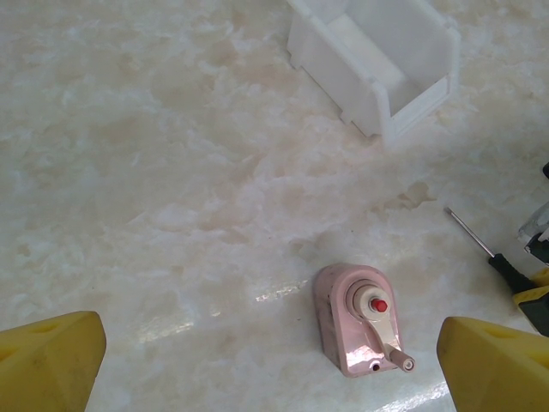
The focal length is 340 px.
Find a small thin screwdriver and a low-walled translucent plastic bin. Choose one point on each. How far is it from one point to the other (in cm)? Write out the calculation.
Small thin screwdriver: pixel (519, 283), depth ≈ 34.9 cm
Low-walled translucent plastic bin: pixel (383, 56), depth ≈ 42.1 cm
Gap across the image ≈ 29.4 cm
Depth gap = 42.1 − 34.9 = 7.2 cm
Total distance = √(gap across the image² + depth gap²) = √(29.4² + 7.2²) = 30.3 cm
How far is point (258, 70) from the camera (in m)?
0.398
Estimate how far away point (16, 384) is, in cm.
6.3
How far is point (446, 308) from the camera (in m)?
0.350
